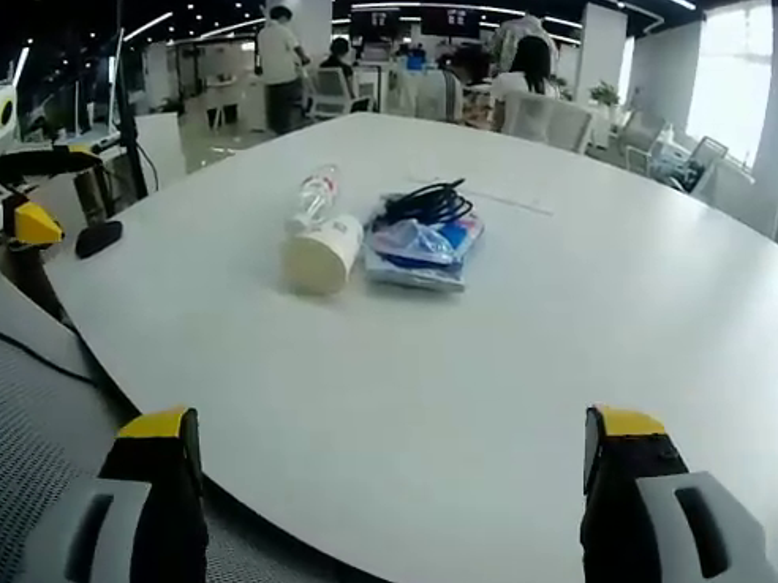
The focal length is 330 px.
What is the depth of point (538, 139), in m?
1.370
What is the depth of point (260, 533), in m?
0.146
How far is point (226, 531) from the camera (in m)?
0.141
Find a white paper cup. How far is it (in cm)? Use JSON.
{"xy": [317, 258], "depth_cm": 32.1}
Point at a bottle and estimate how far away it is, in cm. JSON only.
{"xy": [317, 195], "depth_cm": 43.5}
